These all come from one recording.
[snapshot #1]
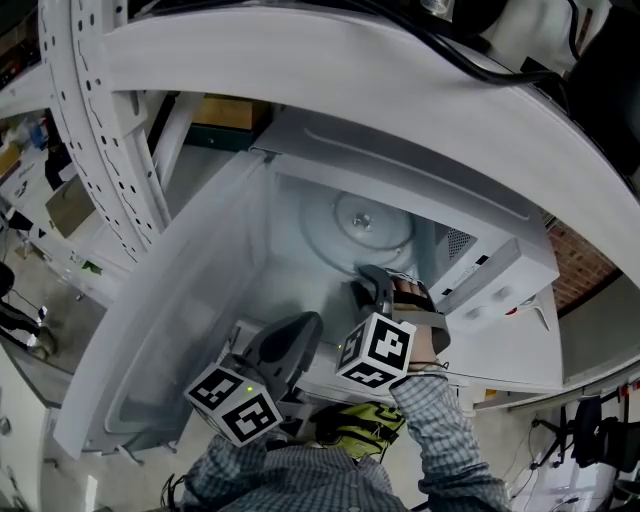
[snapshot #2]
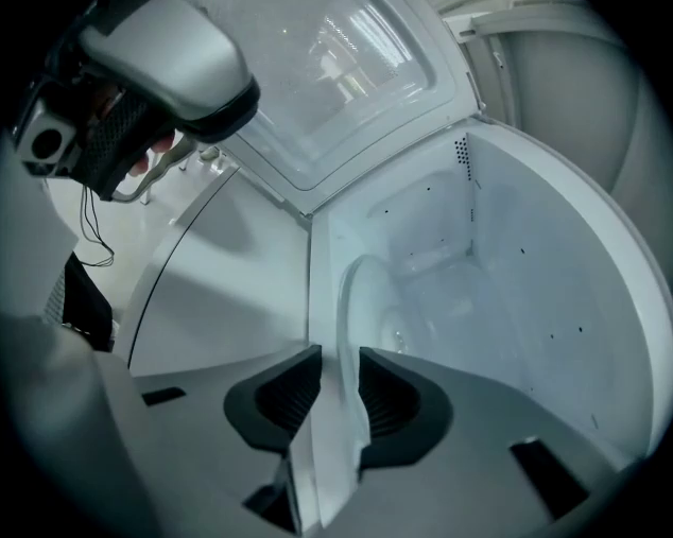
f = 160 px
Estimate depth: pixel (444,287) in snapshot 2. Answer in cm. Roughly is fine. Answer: 29
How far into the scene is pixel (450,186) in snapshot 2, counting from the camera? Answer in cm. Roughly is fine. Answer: 16
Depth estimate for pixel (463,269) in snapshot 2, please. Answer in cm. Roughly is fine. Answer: 27
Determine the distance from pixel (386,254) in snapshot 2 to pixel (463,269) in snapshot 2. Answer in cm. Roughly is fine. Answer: 16
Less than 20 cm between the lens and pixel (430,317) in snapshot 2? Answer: No
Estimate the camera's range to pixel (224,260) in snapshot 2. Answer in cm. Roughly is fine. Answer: 12
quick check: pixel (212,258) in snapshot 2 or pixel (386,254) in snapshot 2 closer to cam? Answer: pixel (212,258) in snapshot 2
